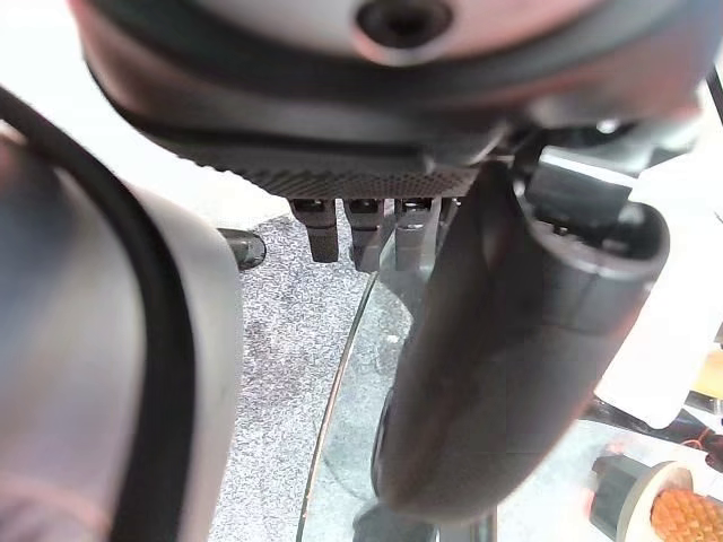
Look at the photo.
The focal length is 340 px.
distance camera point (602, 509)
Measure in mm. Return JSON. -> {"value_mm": 550}
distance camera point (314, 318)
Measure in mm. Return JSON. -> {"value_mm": 679}
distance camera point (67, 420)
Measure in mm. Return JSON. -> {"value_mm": 88}
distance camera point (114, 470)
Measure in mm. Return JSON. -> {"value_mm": 91}
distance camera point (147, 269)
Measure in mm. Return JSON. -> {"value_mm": 118}
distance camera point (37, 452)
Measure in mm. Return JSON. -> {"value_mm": 81}
